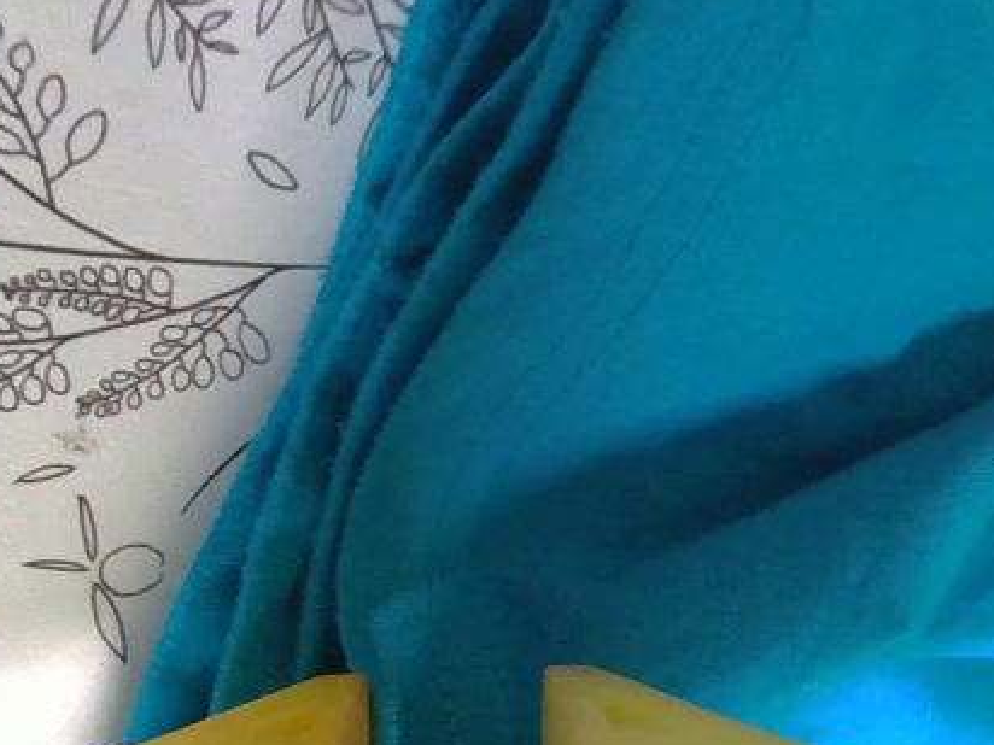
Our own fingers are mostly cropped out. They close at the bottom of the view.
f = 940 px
The cloth at (x=751, y=367): how far in front of the fingers, along the direction the hand points (mm)?
37
Does reaching the cloth at (x=751, y=367) mean moving the hand left or right?
right
